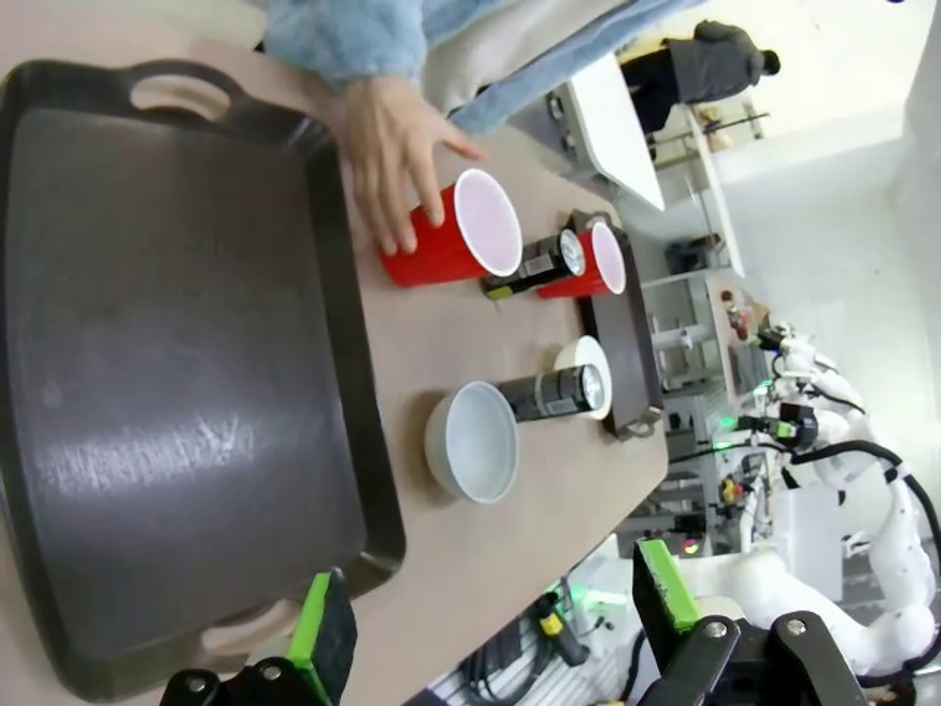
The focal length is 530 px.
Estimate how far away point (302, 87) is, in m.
0.43
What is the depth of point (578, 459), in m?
0.72
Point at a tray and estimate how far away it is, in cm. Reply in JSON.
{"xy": [194, 459], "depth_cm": 31.2}
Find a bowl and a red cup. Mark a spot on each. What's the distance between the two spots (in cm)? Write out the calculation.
Bowl: pixel (472, 441), depth ≈ 50.8 cm
Red cup: pixel (443, 250), depth ≈ 43.7 cm
Gap across the image ≈ 17.1 cm
Depth gap = 50.8 − 43.7 = 7.1 cm
Total distance = √(gap across the image² + depth gap²) = √(17.1² + 7.1²) = 18.5 cm
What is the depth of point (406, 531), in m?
0.44
